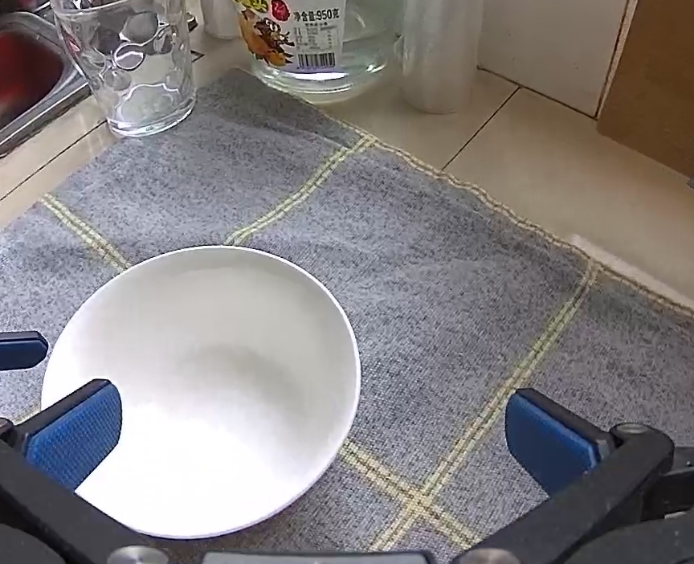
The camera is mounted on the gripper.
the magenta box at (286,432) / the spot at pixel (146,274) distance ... not in view
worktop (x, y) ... (538,132)
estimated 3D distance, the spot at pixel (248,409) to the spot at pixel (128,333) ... 0.057 meters
